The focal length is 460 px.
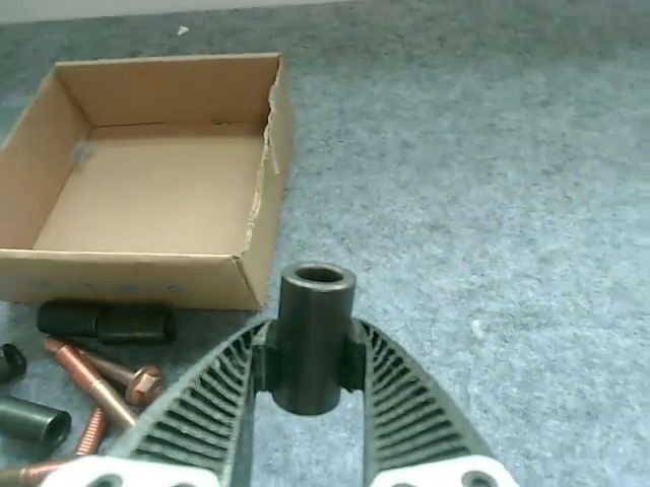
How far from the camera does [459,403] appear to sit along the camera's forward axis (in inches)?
8.29

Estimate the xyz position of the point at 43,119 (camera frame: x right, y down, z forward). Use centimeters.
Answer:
(-18.4, -7.8, 28.7)

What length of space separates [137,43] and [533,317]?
14.98 inches

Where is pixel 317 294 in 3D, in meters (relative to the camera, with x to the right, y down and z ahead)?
(-0.005, 0.012, 0.107)

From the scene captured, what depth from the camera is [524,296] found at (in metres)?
0.236

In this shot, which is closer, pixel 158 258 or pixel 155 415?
pixel 155 415

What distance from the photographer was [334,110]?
32.7 centimetres

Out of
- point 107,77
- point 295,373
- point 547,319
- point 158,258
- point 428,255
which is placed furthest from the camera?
point 107,77

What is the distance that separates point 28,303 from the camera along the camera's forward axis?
10.33 inches

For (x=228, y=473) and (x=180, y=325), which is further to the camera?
(x=180, y=325)

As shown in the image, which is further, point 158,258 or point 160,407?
point 158,258

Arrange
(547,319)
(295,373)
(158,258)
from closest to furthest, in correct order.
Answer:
(295,373), (158,258), (547,319)

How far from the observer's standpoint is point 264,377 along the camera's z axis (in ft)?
0.369

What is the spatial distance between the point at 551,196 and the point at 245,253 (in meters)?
0.181

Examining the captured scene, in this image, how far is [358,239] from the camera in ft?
0.869

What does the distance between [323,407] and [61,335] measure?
0.616 feet

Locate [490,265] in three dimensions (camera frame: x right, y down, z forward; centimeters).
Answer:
(8.2, 1.2, 24.7)

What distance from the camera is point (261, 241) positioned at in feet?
0.757

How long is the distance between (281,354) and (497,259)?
0.169 m

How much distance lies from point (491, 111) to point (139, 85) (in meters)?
0.236

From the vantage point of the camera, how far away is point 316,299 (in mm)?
108

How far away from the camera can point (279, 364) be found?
0.116 meters

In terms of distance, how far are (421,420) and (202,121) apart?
291mm
